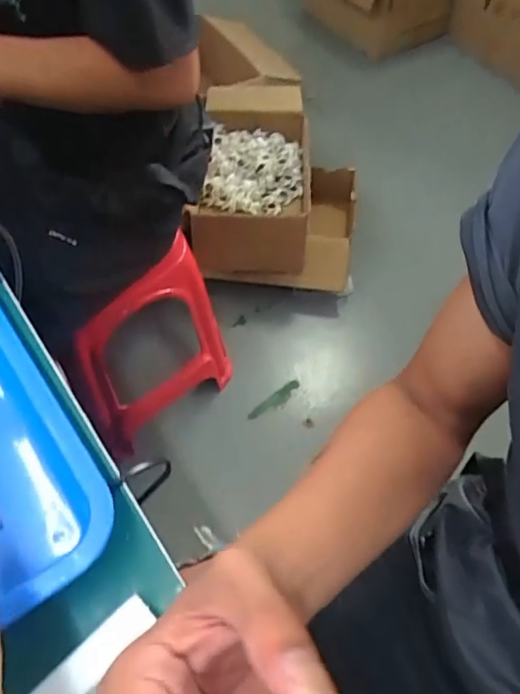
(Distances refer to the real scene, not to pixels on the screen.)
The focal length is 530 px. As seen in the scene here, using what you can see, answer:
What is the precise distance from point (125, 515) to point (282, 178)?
48.58 inches

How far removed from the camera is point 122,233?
0.726 m

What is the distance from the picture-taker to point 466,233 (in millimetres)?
313

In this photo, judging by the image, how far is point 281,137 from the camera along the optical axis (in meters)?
1.518

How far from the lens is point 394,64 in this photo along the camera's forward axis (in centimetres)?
216.8

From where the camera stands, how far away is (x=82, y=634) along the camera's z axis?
31.1 centimetres

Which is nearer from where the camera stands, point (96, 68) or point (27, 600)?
point (27, 600)

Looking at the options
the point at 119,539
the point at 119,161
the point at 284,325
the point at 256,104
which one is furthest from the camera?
the point at 256,104

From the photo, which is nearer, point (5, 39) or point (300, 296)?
point (5, 39)

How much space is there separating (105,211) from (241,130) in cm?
93.7

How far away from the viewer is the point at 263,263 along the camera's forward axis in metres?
1.318

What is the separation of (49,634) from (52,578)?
3.7 cm

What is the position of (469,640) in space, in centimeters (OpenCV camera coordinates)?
(15.9, 22.2, 40.9)

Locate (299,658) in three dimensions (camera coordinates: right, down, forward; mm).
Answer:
(13, 100, 174)

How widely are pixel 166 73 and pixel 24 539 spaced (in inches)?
16.87

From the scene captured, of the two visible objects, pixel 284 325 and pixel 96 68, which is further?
pixel 284 325

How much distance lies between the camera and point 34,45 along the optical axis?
482 millimetres

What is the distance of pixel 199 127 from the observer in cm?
81.0

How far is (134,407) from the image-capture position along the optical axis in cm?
104.1

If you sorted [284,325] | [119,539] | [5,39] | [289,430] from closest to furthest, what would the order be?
[119,539]
[5,39]
[289,430]
[284,325]

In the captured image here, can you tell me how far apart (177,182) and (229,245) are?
1.671 feet

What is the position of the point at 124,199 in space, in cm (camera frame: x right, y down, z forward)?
(-17.6, -19.2, 69.0)

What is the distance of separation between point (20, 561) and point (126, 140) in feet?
1.730
